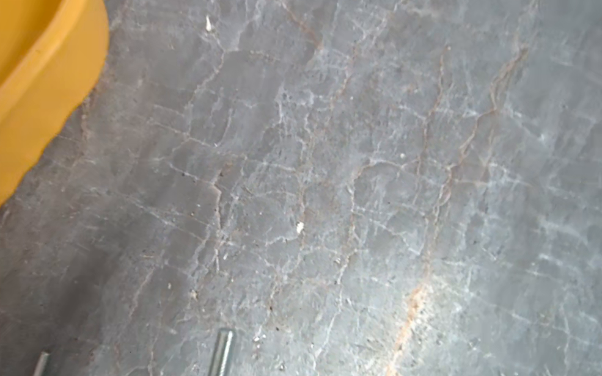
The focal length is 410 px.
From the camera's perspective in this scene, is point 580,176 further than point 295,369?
Yes

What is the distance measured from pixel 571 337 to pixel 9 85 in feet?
0.76

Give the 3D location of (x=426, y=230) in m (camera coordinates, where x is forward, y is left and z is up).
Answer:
(0.193, -0.050, -0.017)

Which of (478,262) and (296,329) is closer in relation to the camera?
(296,329)

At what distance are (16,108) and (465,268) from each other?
0.18 metres

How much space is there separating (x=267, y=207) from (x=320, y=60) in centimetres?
6.7

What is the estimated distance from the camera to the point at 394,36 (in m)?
0.20

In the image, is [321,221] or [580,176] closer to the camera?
[321,221]

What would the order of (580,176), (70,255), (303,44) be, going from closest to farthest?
(70,255) < (303,44) < (580,176)

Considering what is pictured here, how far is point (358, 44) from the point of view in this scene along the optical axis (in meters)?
0.20

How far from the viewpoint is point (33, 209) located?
155 millimetres

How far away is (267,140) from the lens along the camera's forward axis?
0.18m

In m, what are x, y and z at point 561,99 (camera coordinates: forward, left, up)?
(0.214, -0.110, 0.036)

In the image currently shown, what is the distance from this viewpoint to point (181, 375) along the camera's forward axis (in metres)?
0.16

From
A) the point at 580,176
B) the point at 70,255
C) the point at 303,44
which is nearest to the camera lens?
the point at 70,255

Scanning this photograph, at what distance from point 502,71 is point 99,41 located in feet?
0.57

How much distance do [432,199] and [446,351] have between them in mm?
59

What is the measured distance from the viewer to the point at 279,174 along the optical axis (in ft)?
0.59

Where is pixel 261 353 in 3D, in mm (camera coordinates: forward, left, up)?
(171, 17, -65)

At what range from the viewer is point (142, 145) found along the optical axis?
0.555ft

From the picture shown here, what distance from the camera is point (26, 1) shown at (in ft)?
0.53

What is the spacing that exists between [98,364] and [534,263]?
187mm

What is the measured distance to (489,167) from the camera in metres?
0.20
